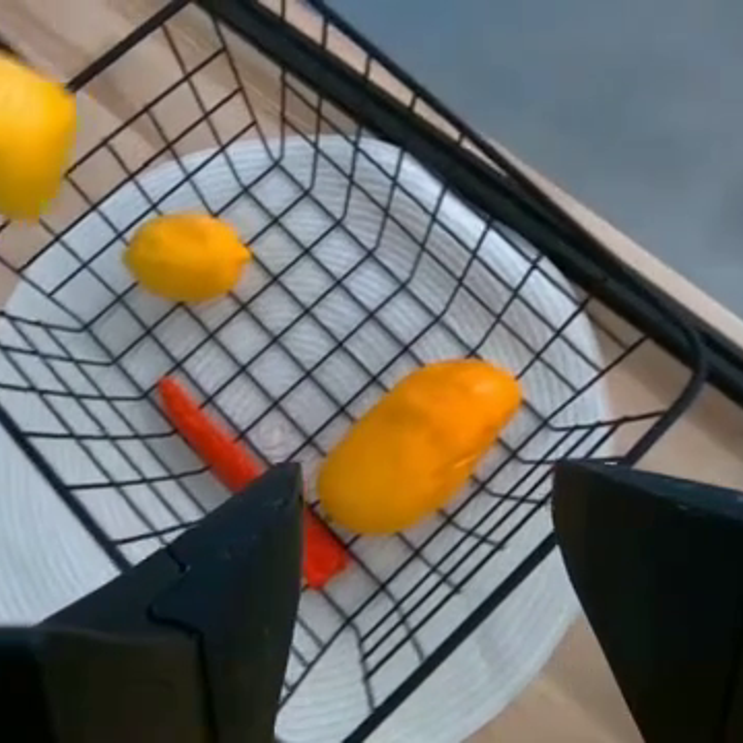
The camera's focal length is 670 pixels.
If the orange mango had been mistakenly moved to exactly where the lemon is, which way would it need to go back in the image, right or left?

Right.

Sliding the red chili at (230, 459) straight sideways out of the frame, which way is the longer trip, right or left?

Right.

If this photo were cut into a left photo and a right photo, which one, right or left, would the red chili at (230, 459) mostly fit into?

Left.

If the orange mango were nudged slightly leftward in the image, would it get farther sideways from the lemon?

No.

